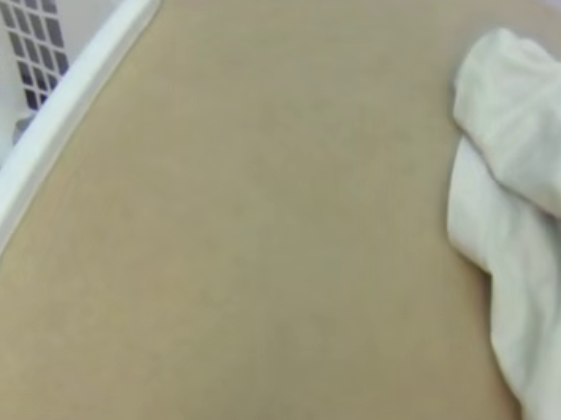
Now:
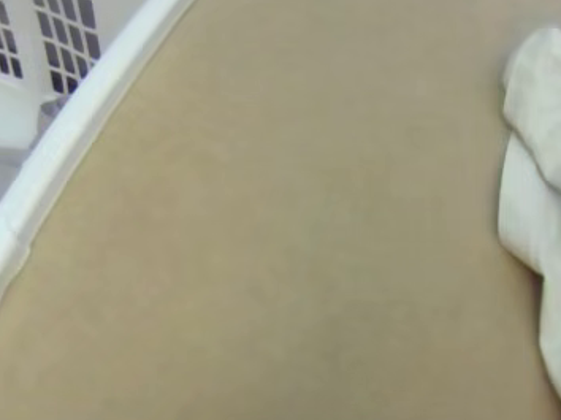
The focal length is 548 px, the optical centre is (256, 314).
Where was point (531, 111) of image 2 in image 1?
[481, 113]
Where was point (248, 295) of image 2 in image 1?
[201, 302]
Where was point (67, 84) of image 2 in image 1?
[40, 101]
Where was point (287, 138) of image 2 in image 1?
[239, 150]
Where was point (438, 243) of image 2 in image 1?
[386, 246]
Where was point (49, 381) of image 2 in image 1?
[18, 387]
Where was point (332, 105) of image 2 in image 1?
[282, 116]
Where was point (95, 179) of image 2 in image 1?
[58, 196]
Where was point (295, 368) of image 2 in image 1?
[247, 370]
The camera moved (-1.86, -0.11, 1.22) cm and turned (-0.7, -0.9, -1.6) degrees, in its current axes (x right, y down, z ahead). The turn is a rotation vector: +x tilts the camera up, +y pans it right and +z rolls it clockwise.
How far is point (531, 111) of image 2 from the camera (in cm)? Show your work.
Same point in image 1: (481, 113)
Lens distortion: too large to triangulate
Depth ~ 26.4 cm
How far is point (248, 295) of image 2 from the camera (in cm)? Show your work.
Same point in image 1: (201, 302)
Lens distortion: small
With the camera's turn undone = (201, 302) rotated by (0.7, 0.9, 1.6) degrees = (210, 294)
Parallax in x = 210 - 248 = -38 px
Pixels from centre = 210 - 256 = -46 px
Depth = (focal length * move right - pixels from centre * move ahead) / parallax = (548 * (-1.86) - (-46) * 1.22) / (-38) = (-1019.28 - (-56.12)) / (-38) = -963.16 / (-38) = 25.3 cm
